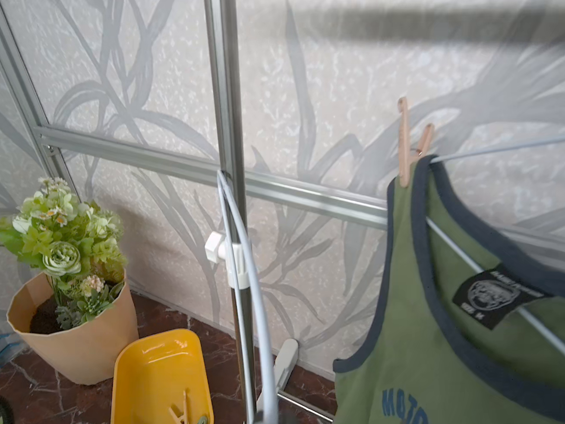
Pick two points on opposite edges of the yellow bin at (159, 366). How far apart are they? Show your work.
Actual span ≈ 17.5 cm
Opposite edges: (112, 397), (209, 392)
Span in the image = sqrt((209 - 112)^2 + (397 - 392)^2) = 97 px
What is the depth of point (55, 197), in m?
0.518
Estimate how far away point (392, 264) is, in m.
0.305
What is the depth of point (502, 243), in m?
0.199
